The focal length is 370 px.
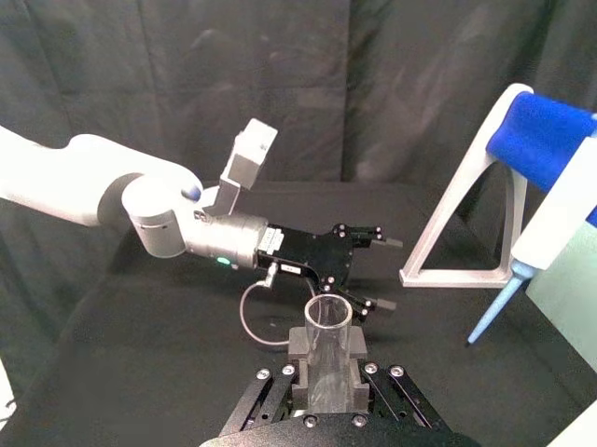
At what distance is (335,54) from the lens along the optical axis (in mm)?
684

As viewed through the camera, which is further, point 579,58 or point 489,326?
point 579,58

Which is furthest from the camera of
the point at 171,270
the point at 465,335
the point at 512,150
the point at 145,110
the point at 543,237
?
the point at 145,110

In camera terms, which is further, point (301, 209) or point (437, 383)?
point (301, 209)

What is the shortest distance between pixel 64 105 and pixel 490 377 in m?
0.87

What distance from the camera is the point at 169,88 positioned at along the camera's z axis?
28.31 inches

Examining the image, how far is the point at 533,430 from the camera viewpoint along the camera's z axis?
1.151ft

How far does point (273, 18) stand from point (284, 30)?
27mm

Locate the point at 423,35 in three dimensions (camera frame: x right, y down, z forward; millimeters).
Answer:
(229, -346, 667)

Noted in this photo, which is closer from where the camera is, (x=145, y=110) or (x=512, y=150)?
(x=512, y=150)

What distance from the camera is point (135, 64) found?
0.70m

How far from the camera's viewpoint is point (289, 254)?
381 millimetres

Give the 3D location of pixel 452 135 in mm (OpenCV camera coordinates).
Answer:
(321, -185, 758)

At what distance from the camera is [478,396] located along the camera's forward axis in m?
0.38

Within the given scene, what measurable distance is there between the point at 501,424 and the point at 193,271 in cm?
41.1

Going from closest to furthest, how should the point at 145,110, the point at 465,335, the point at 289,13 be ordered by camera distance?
1. the point at 465,335
2. the point at 289,13
3. the point at 145,110

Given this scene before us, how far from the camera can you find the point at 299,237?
395 mm

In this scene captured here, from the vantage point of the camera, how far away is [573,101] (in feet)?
2.28

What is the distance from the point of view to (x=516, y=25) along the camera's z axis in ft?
2.14

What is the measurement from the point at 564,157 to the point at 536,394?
24.8cm

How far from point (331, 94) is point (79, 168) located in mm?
484

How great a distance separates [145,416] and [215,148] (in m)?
0.56

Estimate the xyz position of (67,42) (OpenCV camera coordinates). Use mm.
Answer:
(-433, -343, 684)
